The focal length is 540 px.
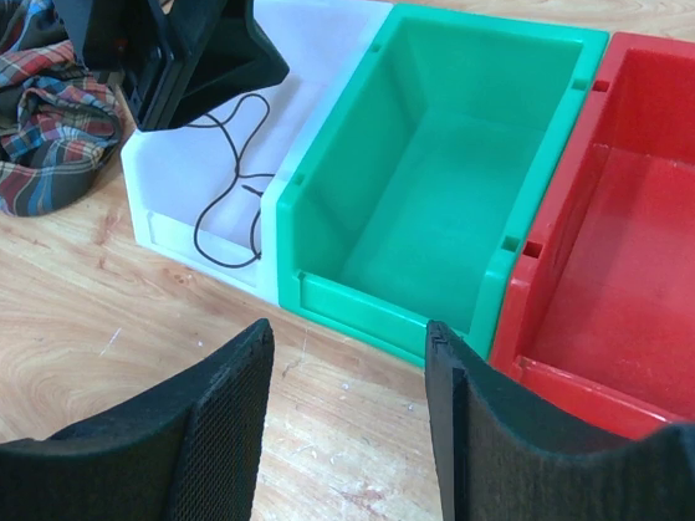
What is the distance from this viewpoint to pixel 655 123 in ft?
0.903

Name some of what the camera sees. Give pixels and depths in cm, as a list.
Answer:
- green bin (446,156): 34.4 cm

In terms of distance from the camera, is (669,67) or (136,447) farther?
(669,67)

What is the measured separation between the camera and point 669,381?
9.84 inches

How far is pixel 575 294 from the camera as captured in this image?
28.1cm

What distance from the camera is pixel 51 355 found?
0.383 meters

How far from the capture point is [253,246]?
36.4 centimetres

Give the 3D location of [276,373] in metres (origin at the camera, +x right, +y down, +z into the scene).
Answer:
(-0.042, 0.068, 0.321)

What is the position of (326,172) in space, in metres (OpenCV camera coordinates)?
(-0.011, -0.046, 0.283)

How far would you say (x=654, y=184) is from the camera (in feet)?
0.955

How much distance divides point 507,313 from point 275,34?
0.263 meters

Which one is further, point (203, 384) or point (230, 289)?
point (230, 289)

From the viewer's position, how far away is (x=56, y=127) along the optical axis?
1.450ft

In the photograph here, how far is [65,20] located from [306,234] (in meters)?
0.139

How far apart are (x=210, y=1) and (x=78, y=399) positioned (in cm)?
28.5

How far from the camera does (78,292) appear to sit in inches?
15.74

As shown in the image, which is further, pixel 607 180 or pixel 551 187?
pixel 607 180

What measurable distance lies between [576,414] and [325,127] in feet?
0.610
